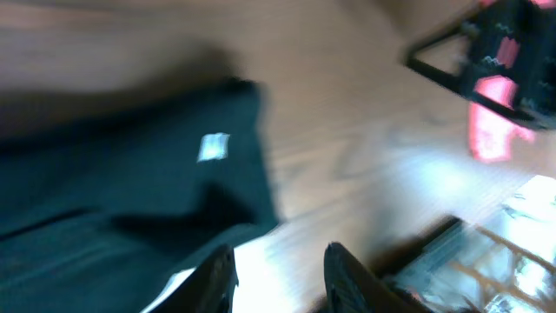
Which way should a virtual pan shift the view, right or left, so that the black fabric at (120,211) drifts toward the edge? Right
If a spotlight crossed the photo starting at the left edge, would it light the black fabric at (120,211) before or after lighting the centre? Before
